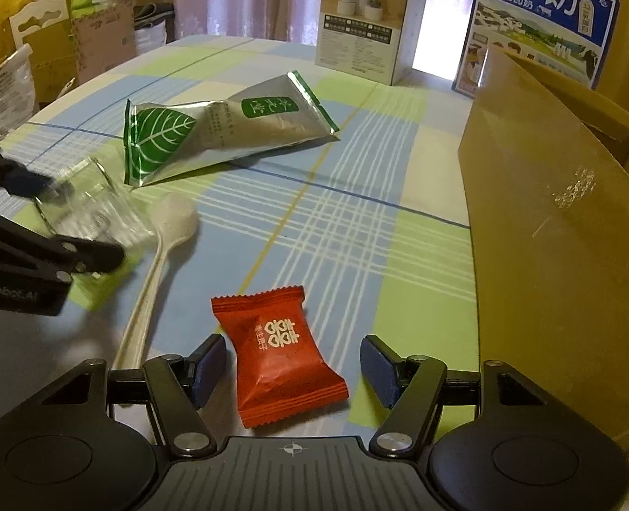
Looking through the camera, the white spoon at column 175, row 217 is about 0.21 metres away.
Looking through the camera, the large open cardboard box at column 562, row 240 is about 0.11 metres away.
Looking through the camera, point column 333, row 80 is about 0.45 metres away.
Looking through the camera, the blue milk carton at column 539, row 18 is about 0.34 metres away.
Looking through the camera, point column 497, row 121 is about 0.22 metres away.
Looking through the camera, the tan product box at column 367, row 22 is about 0.42 metres away.
